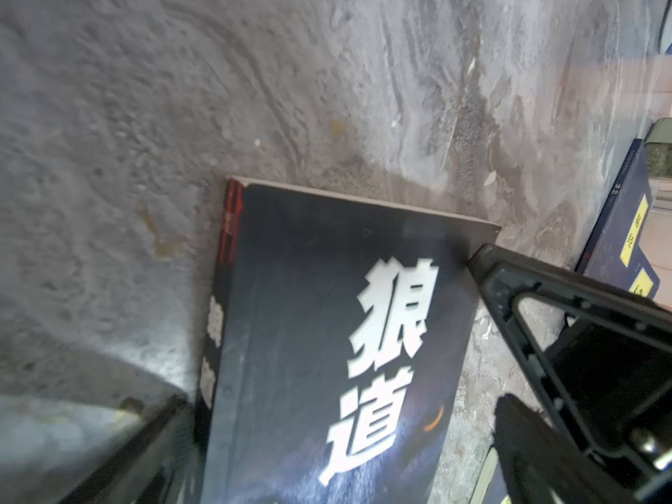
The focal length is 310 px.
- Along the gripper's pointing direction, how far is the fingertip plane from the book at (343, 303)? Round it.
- 0.02 m
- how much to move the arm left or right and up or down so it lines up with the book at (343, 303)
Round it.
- Left: 0.00 m, then up: 0.02 m
